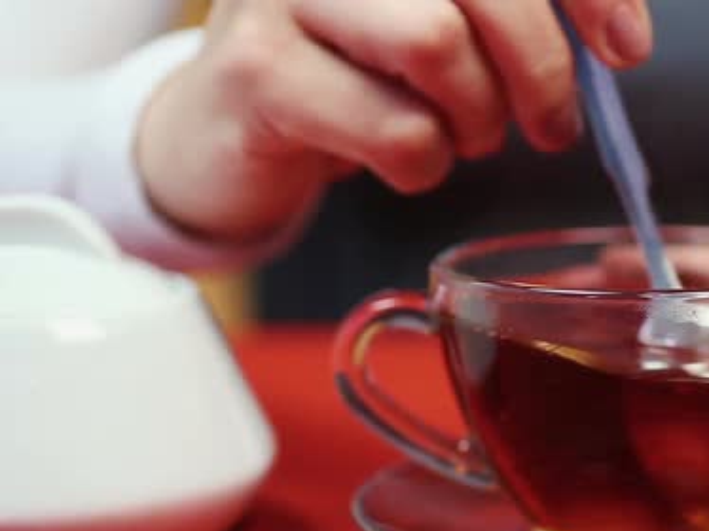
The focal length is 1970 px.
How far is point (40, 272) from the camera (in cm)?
43.8
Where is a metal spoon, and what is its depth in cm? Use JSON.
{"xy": [637, 207], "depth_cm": 47.8}
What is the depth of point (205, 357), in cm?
44.7
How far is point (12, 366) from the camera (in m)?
0.419
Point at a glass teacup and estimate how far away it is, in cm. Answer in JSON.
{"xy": [615, 391], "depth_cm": 42.1}
